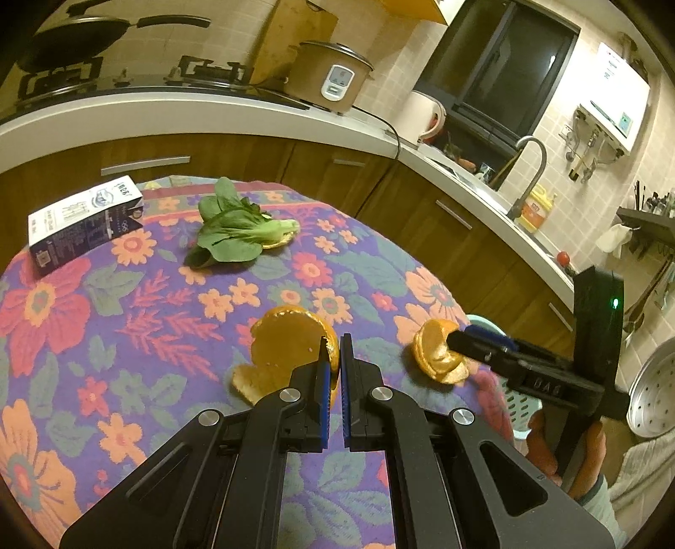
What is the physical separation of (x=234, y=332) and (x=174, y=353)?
1.99 inches

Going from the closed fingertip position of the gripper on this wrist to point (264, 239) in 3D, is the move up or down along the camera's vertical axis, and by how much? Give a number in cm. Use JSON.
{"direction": "up", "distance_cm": 7.5}

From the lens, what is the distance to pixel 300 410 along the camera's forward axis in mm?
76

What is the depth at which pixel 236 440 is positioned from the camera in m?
0.062

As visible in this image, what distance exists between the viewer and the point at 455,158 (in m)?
1.183

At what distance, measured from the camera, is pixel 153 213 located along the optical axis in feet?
0.766

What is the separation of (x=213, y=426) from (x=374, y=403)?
0.166ft

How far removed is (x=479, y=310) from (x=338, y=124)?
713 mm

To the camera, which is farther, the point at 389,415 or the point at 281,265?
the point at 281,265

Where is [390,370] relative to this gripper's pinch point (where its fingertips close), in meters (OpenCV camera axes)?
(0.047, 0.047, 0.090)

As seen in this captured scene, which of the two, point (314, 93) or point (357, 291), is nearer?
point (357, 291)

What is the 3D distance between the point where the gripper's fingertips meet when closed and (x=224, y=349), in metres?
0.094

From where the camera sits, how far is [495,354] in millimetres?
159

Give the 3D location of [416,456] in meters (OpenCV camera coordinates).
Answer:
(0.020, 0.044, 0.052)

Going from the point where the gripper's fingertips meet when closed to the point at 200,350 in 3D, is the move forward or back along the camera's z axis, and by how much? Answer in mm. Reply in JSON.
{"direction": "forward", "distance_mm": 32}

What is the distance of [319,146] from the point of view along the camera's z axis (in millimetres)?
522

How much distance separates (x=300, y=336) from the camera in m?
0.123

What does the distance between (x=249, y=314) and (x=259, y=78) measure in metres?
0.932

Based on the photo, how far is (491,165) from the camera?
3.545 feet

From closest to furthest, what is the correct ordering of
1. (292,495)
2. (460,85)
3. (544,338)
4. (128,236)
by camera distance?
(292,495), (128,236), (544,338), (460,85)

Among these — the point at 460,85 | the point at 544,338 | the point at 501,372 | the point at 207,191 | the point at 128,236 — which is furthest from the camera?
the point at 460,85

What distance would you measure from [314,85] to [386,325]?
771 millimetres

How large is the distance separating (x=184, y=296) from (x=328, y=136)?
0.468 meters

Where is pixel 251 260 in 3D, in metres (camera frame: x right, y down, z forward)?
(-0.085, -0.019, 0.248)

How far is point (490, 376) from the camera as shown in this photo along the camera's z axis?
0.265m

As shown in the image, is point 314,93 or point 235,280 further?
point 314,93

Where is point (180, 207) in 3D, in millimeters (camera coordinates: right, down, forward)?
(-187, -86, 259)
